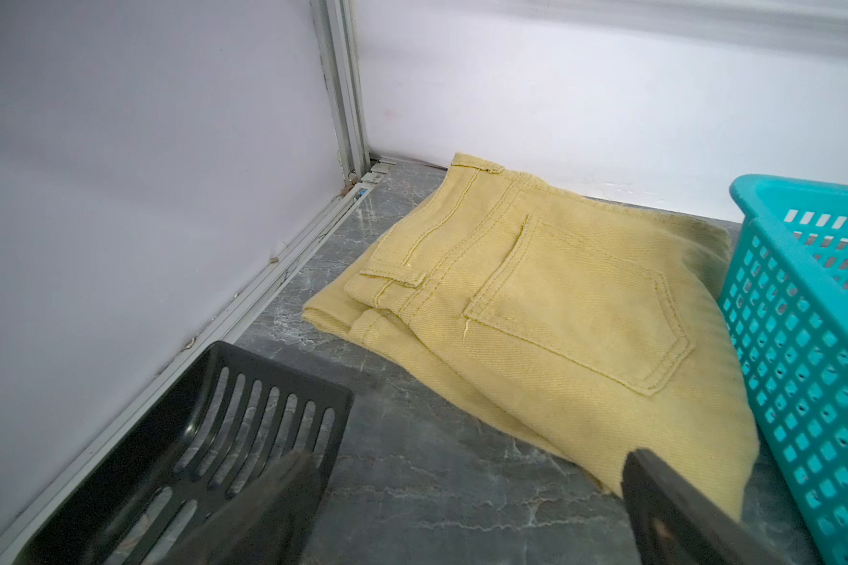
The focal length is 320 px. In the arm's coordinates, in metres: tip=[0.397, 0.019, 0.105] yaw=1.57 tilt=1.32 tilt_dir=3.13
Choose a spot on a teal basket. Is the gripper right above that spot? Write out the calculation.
Teal basket: pixel (820, 306)
Spot straight below the gripper: (450, 548)
Offset right in the image ~ 0.159 m
Offset up in the image ~ 0.062 m
Image right, in the arm's axes = (cos(yaw), sin(yaw)) = (cos(1.57), sin(1.57)) = (0.001, 1.000)
Image up, in the arm's axes = (-sin(yaw), cos(yaw)) = (-1.000, 0.001)
Move = offset right * image right + offset up * image up = 0.159 * (0.001, 1.000) + 0.062 * (-1.000, 0.001) = (-0.062, 0.159) m
New position = tip + move = (0.397, 0.019) + (-0.062, 0.159) = (0.335, 0.178) m
Length of the move = sqrt((-0.062)**2 + 0.159**2) = 0.171 m
Lined up (within 0.02 m)? 0.171 >= 0.02, so no
